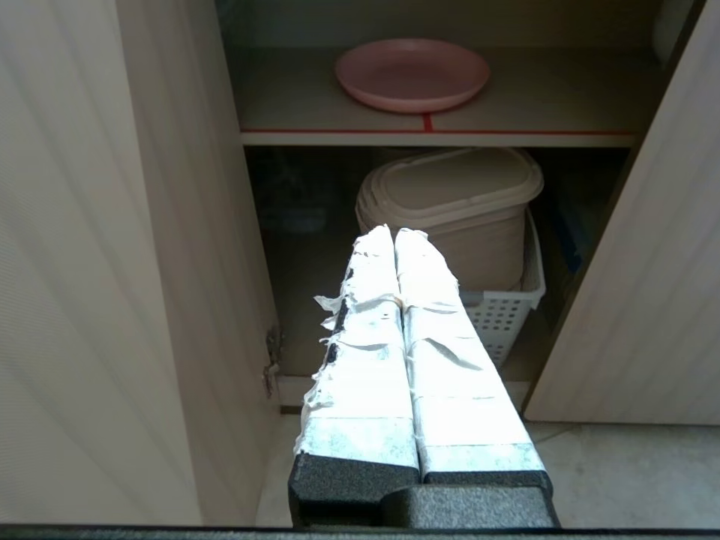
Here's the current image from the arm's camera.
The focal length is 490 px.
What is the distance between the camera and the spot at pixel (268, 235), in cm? The depth is 103.7cm.
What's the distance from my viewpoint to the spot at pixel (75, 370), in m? Close to 0.259m.
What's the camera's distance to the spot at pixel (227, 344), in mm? 508mm or so.
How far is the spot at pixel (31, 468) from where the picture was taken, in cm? I'd estimate 23.0cm.
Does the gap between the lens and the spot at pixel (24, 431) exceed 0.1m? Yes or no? Yes
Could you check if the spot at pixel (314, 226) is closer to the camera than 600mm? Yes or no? No
